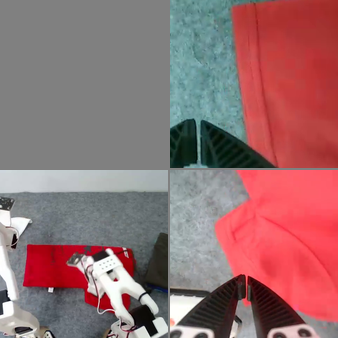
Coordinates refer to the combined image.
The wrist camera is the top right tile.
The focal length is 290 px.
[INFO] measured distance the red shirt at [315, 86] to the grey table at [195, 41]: 9.7 cm
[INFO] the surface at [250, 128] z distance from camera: 22.9 cm
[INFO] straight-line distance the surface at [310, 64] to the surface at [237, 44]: 5.6 cm
